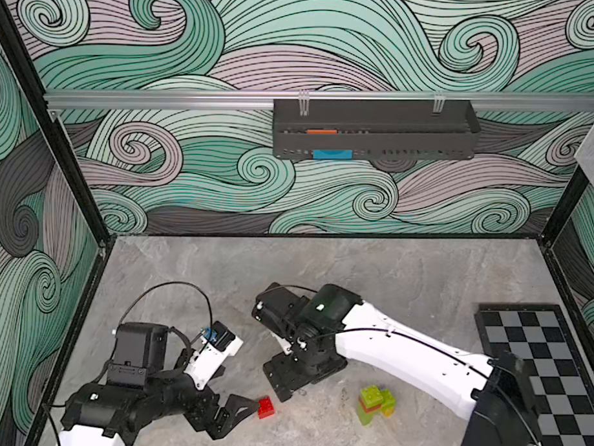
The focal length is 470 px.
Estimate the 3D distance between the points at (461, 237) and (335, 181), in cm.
38.3
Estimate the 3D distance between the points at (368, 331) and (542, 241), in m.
0.906
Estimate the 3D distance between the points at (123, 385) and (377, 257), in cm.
76.1
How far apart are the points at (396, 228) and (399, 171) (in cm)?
17.9
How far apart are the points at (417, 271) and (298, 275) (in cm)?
29.7
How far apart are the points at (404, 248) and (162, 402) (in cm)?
77.9
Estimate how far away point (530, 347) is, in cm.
97.5
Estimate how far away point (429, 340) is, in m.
0.552
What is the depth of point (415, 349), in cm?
54.2
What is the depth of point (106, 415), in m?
0.519
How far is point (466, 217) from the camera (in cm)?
123.7
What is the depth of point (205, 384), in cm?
66.4
